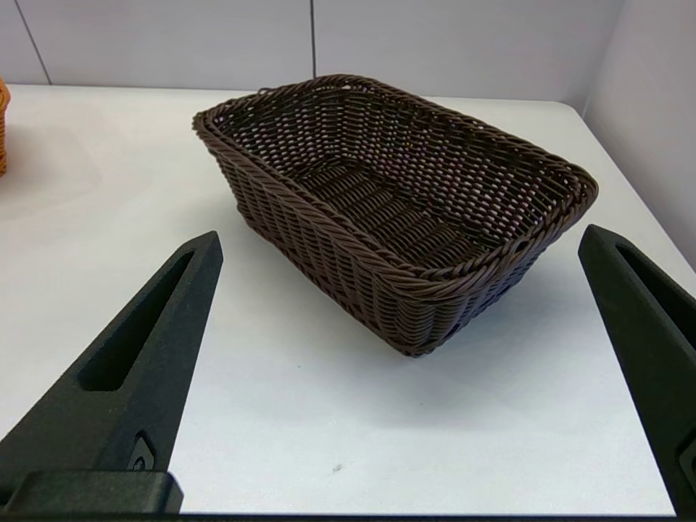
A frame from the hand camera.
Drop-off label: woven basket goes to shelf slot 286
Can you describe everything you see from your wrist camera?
A dark brown woven basket with sloping sides sits empty on a white tabletop, between two black gripper fingers. Part of an orange object shows at the left edge. Pale grey panels with dark seams stand behind the table.

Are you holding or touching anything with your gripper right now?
No, your gripper is open and isn't holding or touching anything.

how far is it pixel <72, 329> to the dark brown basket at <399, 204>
about 32.7 cm

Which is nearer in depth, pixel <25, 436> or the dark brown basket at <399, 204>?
pixel <25, 436>

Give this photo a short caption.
Empty woven basket on a white table

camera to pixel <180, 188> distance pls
about 55.0 cm

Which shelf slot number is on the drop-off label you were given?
Slot 286

